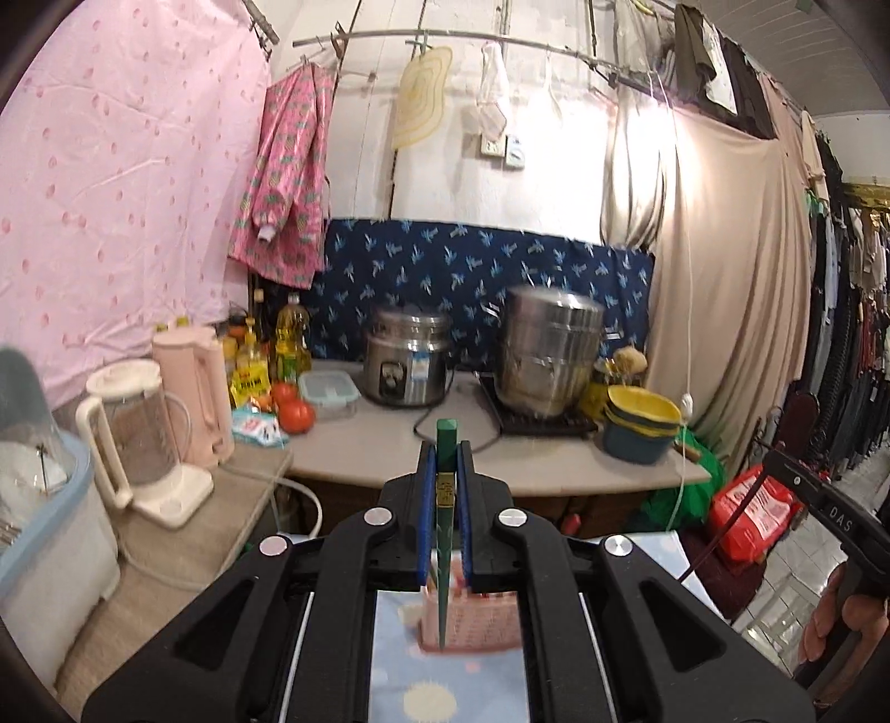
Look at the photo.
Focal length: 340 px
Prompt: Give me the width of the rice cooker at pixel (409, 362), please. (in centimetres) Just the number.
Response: 22.1

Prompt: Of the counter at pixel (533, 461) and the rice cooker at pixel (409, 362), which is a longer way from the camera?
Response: rice cooker

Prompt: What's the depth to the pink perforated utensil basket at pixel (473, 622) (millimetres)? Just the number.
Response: 294

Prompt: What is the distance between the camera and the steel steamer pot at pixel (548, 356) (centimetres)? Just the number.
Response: 79.7

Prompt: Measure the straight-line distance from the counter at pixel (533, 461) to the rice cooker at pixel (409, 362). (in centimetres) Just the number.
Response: 39.6

